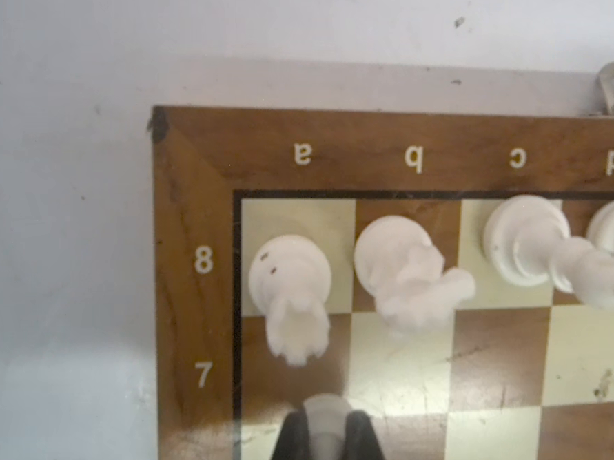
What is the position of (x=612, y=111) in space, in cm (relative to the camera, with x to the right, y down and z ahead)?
(8.1, -3.0, 11.7)

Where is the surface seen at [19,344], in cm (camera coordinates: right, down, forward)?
(-7.0, 2.5, 12.1)

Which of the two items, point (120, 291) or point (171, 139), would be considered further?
point (120, 291)

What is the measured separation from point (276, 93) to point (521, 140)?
5.9cm

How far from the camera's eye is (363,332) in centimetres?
11.2

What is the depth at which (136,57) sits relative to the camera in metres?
0.107

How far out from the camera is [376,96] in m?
0.114

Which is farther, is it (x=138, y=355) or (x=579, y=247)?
(x=138, y=355)

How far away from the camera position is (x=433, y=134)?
103mm

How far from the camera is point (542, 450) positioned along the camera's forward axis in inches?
4.96

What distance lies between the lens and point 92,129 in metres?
0.110

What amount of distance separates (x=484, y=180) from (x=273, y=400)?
6.9 centimetres

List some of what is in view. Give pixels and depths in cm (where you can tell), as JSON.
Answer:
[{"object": "white rook", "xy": [290, 277]}, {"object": "board", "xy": [191, 234], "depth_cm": 10.3}, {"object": "white pawn", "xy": [326, 410], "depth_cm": 9.9}]

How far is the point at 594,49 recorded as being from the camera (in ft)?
0.384

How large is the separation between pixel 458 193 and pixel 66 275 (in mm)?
96

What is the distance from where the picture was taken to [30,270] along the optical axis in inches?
4.59

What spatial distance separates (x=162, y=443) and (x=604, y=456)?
0.115 m
